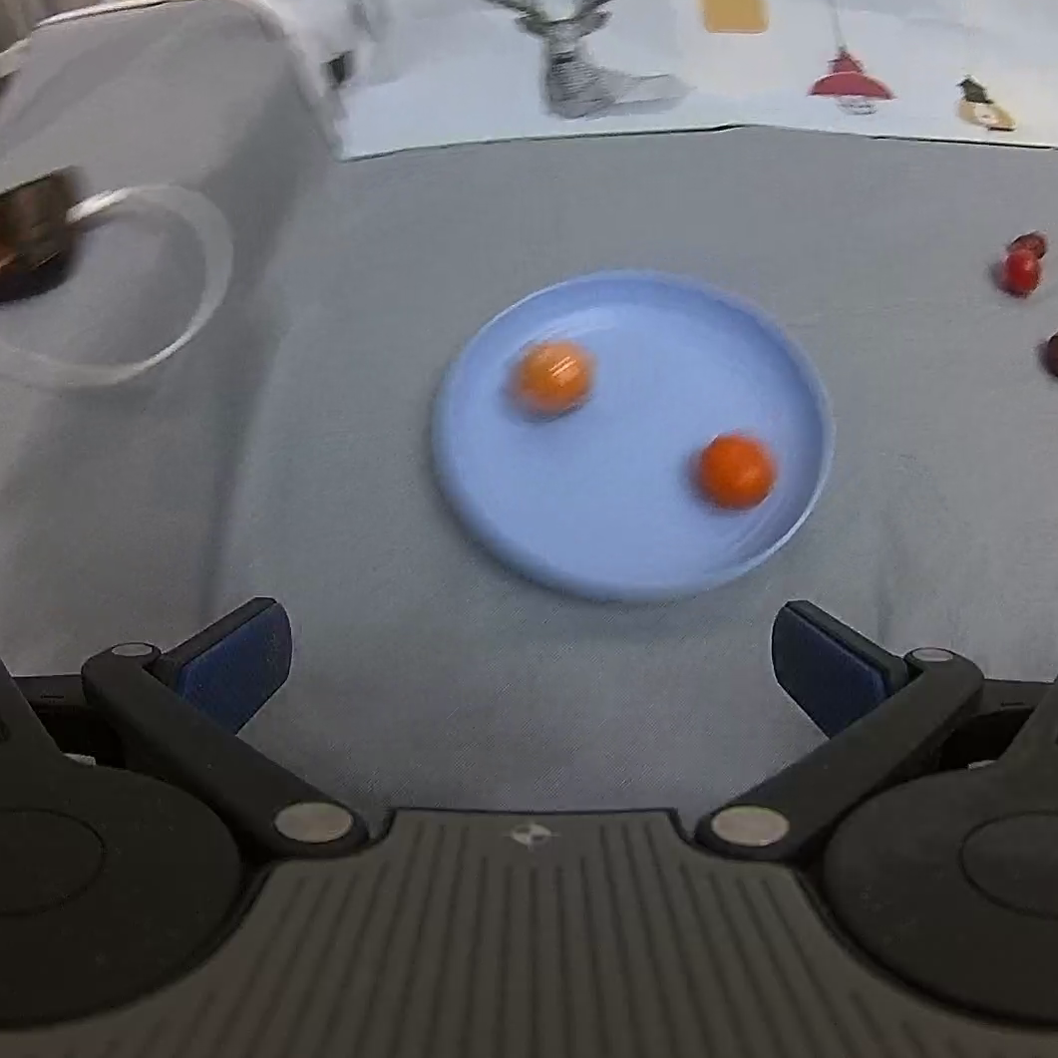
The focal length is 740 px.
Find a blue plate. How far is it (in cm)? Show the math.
Location: (588, 502)
Endpoints: (434, 436), (832, 436)
Apparent span = 832 - 434 = 398 px
Real span: about 20.5 cm
Distance = focal length * real span / apparent span = 740 * 20.5 / 398 = 38.1 cm
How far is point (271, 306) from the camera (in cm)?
44.7
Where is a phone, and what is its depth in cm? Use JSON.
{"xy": [1, 249], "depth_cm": 26.5}
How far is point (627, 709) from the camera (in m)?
0.31
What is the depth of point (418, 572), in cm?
35.7
